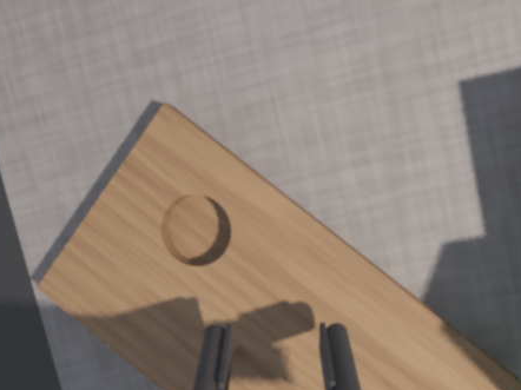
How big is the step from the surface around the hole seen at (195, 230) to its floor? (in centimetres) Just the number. 1.1
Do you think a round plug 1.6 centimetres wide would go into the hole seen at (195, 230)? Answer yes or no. Yes
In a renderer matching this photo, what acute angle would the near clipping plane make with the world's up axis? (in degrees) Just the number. 81
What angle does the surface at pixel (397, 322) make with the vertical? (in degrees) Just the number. 90
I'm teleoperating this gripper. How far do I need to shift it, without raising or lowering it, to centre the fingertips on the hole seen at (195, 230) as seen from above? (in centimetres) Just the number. 5.5
